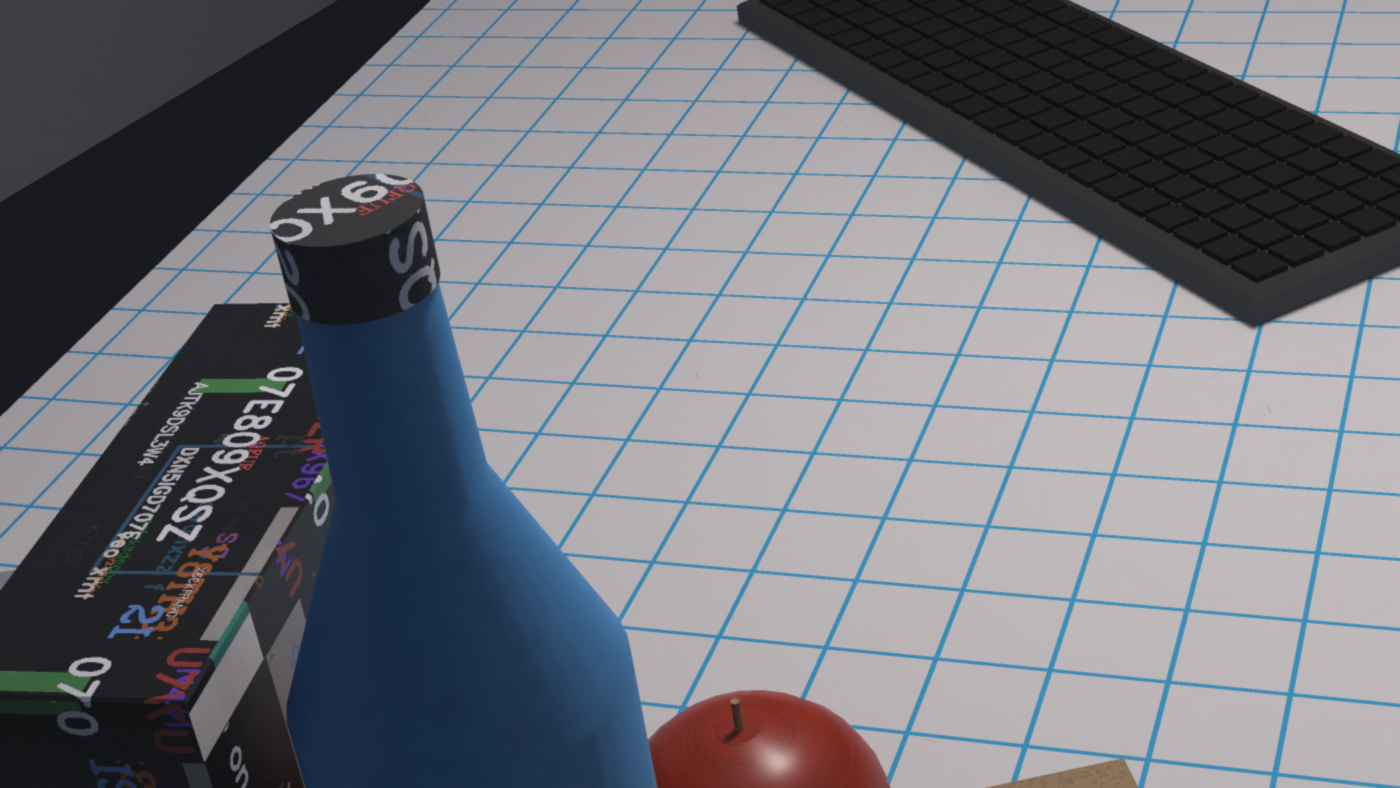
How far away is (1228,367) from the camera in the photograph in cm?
92.2

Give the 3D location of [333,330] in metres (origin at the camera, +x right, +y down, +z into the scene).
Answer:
(-0.070, -0.012, 0.449)

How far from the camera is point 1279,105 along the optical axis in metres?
1.074

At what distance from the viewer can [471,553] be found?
1.554ft

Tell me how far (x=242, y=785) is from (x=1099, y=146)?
647 mm

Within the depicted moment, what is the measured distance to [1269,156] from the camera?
40.66 inches

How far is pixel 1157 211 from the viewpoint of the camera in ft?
3.292

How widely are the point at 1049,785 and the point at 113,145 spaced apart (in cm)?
316.5

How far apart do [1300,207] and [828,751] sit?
1.442 ft

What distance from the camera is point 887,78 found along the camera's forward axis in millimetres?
1166

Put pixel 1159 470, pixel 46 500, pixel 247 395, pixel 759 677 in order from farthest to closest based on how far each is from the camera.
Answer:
pixel 46 500 → pixel 1159 470 → pixel 759 677 → pixel 247 395

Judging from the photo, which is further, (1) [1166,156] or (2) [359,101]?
(2) [359,101]

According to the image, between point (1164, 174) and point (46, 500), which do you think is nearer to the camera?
point (46, 500)

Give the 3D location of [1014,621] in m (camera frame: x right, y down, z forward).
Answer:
(0.108, 0.078, 0.803)

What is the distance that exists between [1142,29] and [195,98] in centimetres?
269.5

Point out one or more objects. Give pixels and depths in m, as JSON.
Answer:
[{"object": "keyboard", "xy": [1120, 138], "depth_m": 1.070}]

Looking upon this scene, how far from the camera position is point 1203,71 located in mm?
1116

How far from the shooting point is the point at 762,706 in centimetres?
66.5
